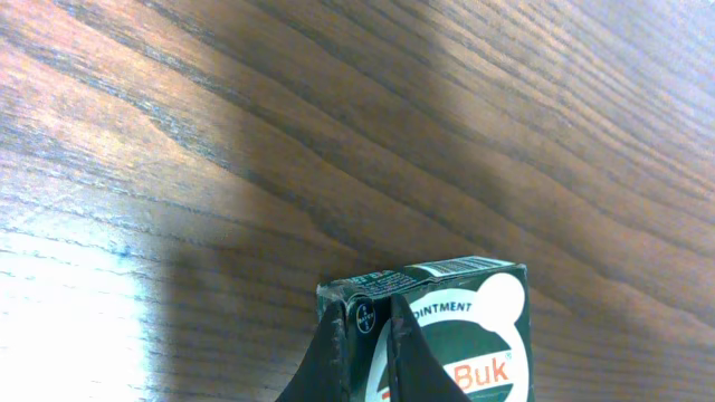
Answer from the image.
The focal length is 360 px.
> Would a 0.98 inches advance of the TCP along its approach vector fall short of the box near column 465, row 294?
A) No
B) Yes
A
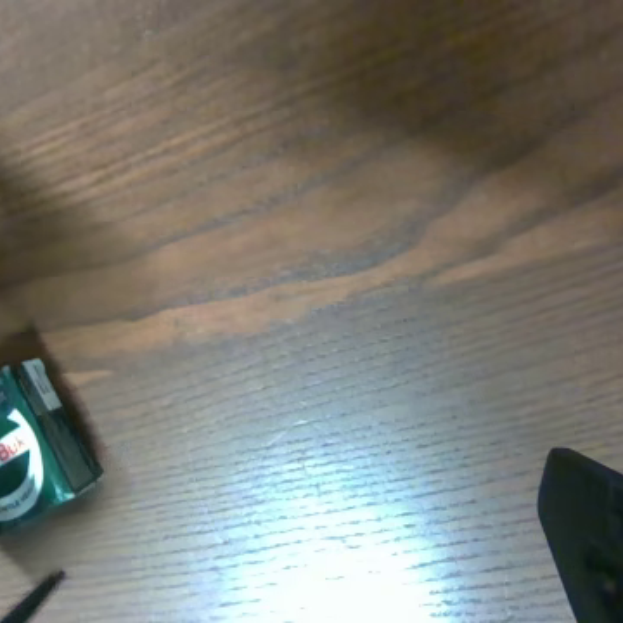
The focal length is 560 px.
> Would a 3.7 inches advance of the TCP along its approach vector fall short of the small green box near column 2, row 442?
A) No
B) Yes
B
